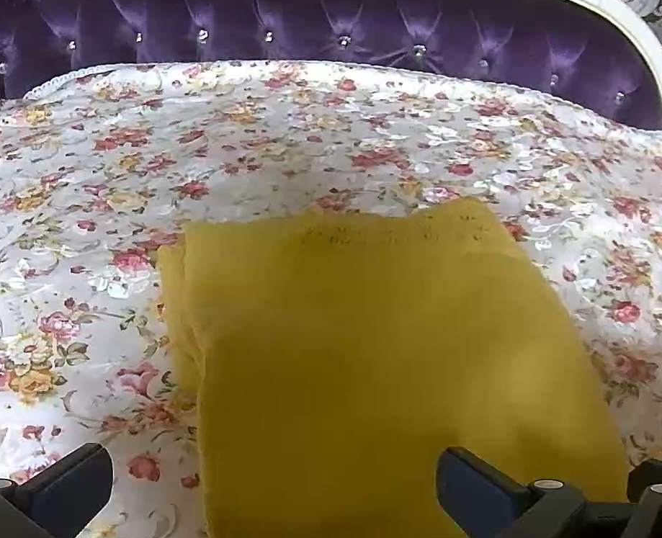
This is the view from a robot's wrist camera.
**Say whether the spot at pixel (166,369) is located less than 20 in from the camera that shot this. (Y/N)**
Y.

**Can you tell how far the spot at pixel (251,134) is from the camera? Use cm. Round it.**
The camera is 49 cm from the spot at pixel (251,134).

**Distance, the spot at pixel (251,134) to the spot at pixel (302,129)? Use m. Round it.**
About 0.05 m apart.

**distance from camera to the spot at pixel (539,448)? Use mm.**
About 204 mm from the camera.

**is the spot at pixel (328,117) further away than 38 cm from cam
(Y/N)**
Y.

